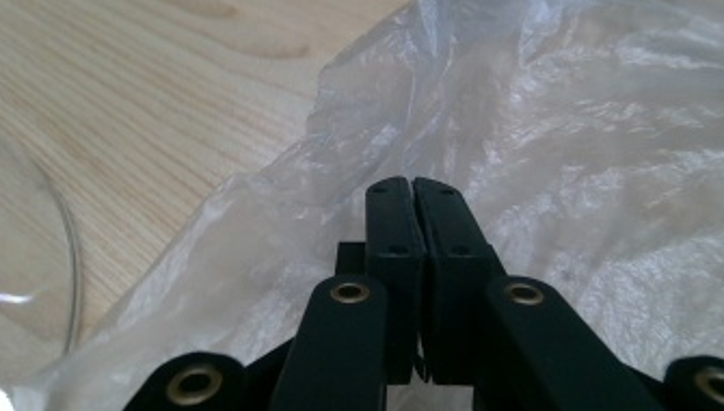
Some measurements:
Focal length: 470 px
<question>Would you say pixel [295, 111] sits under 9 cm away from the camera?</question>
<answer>No.</answer>
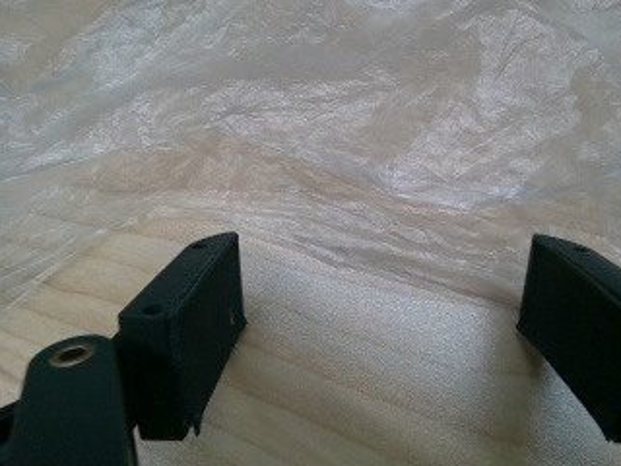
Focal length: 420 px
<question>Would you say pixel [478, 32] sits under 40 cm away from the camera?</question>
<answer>Yes.</answer>
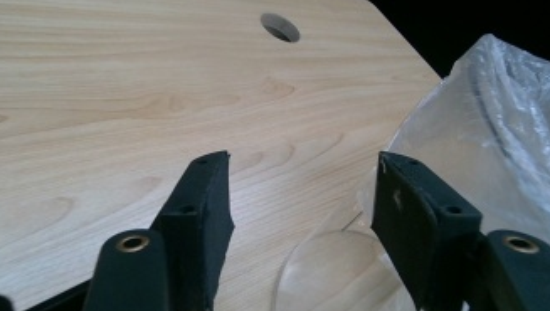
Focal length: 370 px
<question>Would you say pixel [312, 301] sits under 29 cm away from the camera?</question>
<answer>Yes.</answer>
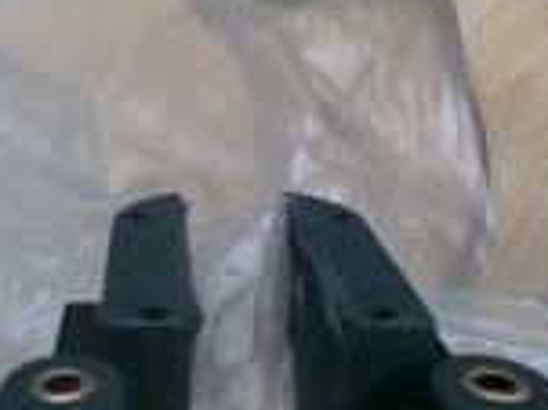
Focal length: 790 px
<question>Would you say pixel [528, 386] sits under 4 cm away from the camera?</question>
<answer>No.</answer>
